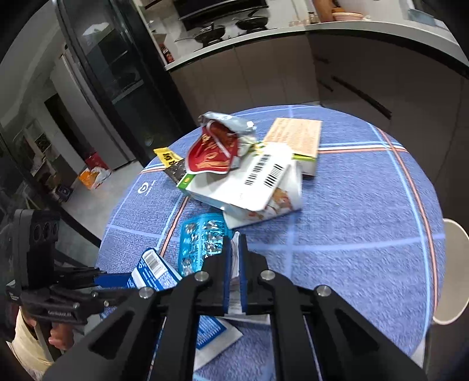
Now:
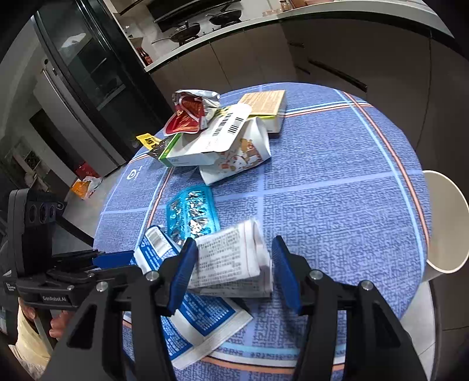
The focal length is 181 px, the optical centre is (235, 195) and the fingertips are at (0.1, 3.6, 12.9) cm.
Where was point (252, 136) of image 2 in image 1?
[288, 186]
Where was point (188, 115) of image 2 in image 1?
[215, 143]
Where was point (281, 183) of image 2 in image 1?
[313, 239]
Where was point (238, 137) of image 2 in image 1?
[274, 189]
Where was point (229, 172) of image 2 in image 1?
[256, 220]
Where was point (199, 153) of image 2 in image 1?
[227, 203]
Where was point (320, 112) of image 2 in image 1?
[356, 152]
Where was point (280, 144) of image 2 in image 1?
[313, 189]
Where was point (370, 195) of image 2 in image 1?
[397, 263]
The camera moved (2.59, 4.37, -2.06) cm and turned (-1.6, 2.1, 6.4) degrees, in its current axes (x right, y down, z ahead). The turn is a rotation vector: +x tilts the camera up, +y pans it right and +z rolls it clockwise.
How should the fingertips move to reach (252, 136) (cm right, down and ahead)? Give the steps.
Match in image 1: (288, 186)
Lens distortion: small
With the camera's turn undone = (288, 186) rotated by (1.6, -2.1, -6.4) degrees = (279, 176)
Disparity in y = 176 - 136 = 40 px
Pixels from centre = 176 - 195 = -19 px
Depth = (focal length · move down - pixels from centre · move ahead) / disparity = (181 · 4.37 - (-19) · (-2.06)) / 40 = (790.97 - 39.14) / 40 = 751.83 / 40 = 18.8 cm
Right of the camera ≈ 1.8 cm
Down from the camera ≈ -6.4 cm
Offset = (right, down, depth) - fingertips = (1.8, -6.4, 18.8) - (0.1, 3.6, 12.9) = (1.7, -10.0, 5.9) cm
Between the fingers? no
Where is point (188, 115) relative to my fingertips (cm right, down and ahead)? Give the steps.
Match in image 1: (215, 143)
Lens distortion: too large to triangulate
Depth by eye ≈ 20.5 cm
Right of the camera ≈ -5.9 cm
Down from the camera ≈ -10.0 cm
Offset = (right, down, depth) - fingertips = (-5.9, -10.0, 20.5) - (0.1, 3.6, 12.9) = (-6.0, -13.6, 7.6) cm
Between the fingers? no
